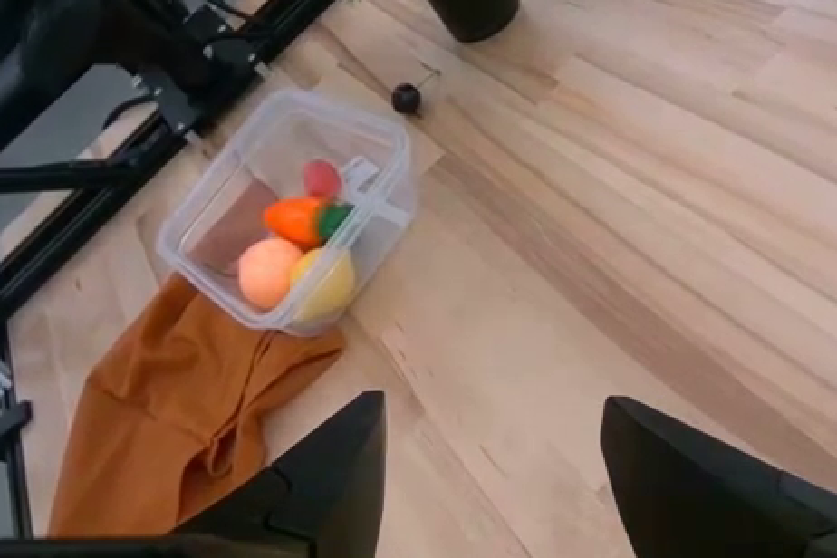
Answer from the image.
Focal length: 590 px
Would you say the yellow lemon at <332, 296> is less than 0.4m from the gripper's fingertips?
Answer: yep
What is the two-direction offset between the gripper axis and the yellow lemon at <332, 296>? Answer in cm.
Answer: left: 7.8cm, then down: 7.2cm
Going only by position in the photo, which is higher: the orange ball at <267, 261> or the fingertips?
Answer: the orange ball at <267, 261>
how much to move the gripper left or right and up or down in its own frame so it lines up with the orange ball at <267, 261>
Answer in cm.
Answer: left: 12.9cm, then down: 5.5cm
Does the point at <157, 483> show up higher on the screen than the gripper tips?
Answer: nope
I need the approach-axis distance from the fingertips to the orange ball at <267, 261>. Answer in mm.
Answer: about 320mm
